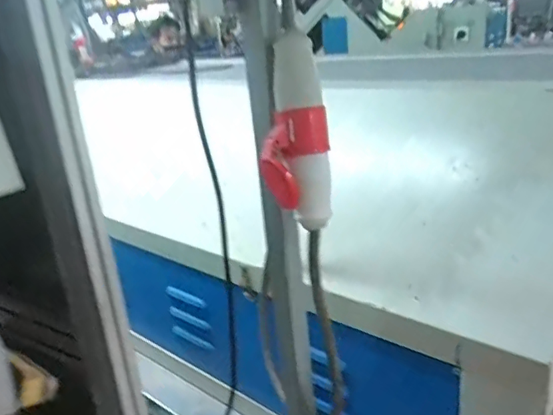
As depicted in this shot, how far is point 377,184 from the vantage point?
1181 mm

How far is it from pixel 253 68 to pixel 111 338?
0.332m

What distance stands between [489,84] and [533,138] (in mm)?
270

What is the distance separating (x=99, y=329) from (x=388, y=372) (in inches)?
15.78

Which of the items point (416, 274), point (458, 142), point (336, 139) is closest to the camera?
point (416, 274)

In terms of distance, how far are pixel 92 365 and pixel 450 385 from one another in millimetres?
445

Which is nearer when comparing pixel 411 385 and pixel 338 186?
pixel 411 385

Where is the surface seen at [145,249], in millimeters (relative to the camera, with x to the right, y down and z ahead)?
(-268, 86, 1078)

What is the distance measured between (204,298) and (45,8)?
2.097 ft

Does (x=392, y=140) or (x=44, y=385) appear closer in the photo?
(x=44, y=385)

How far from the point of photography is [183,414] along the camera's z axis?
1.063 metres

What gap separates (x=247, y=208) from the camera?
878 millimetres

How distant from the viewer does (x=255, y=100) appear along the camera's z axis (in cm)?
57.4

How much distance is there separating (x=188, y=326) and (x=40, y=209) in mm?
567

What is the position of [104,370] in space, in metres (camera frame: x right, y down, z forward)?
(-0.197, 0.188, 0.606)

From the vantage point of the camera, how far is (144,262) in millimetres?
1112

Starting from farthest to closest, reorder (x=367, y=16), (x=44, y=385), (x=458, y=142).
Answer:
1. (x=367, y=16)
2. (x=458, y=142)
3. (x=44, y=385)

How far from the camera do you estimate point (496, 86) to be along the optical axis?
722 millimetres

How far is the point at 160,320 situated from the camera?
1.155m

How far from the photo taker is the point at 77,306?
1.953ft

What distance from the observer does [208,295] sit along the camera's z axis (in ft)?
3.257

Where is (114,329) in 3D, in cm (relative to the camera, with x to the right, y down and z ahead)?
(-17.9, 13.4, 58.0)

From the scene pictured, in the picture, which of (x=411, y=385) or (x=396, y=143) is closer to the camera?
(x=411, y=385)
